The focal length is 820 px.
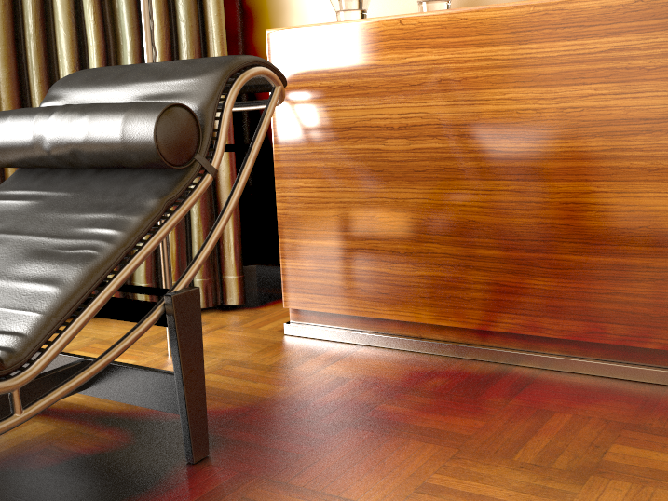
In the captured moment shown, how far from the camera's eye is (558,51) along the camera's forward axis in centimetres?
186

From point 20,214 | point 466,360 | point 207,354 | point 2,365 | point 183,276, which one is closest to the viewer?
point 2,365

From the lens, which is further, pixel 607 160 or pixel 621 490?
pixel 607 160

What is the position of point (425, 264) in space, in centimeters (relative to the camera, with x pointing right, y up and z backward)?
(24, -3, -216)

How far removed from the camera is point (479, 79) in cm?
198

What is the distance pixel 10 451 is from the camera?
5.84 feet

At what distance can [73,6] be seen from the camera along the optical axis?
2.64 m

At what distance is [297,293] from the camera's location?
7.93 ft

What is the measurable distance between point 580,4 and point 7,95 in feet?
5.93

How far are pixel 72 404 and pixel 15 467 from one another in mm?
332

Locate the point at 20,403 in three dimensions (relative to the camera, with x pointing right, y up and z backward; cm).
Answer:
(-49, -24, -135)

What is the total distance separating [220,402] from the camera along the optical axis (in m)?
1.97

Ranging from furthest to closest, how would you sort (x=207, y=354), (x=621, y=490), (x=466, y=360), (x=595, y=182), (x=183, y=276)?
(x=207, y=354), (x=466, y=360), (x=595, y=182), (x=183, y=276), (x=621, y=490)

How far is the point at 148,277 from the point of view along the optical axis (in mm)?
2751

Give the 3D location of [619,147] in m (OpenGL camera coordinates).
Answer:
(0.65, 0.23, -1.82)

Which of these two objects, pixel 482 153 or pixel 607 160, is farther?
pixel 482 153

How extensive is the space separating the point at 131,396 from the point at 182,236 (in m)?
1.07

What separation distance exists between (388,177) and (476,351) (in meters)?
0.51

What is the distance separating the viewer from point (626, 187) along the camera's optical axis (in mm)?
1831

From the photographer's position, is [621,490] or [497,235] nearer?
[621,490]

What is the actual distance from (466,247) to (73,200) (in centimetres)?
95

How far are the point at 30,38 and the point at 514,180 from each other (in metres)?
1.64

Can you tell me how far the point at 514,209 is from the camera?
199 cm
